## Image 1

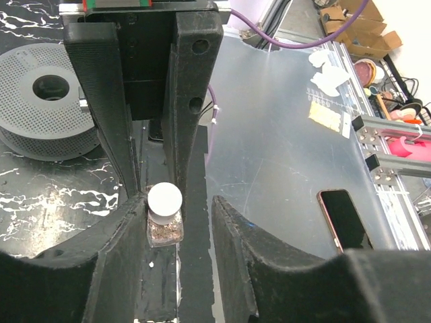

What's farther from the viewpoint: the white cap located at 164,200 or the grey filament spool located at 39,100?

the grey filament spool

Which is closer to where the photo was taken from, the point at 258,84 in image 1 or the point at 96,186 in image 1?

the point at 96,186 in image 1

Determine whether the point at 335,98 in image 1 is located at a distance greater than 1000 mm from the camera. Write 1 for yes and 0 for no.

0

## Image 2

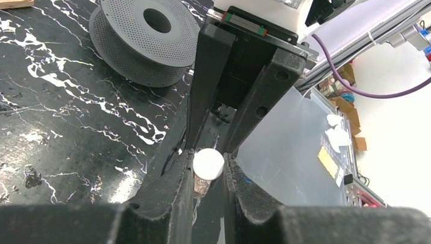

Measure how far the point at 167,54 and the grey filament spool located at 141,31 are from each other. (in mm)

55 mm

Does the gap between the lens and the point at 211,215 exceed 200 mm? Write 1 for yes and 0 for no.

1

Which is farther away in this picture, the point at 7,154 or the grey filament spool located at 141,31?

the grey filament spool located at 141,31

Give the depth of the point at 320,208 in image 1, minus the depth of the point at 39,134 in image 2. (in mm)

264 mm

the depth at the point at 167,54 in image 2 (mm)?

440 mm

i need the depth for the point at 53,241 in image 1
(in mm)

389 mm

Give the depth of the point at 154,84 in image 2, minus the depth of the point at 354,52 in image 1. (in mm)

-1971 mm

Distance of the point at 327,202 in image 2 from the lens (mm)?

670 mm

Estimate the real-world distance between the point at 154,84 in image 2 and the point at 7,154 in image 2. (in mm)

247 mm

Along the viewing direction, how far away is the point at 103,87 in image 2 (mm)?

411 mm

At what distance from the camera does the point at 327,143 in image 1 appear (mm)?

686 mm

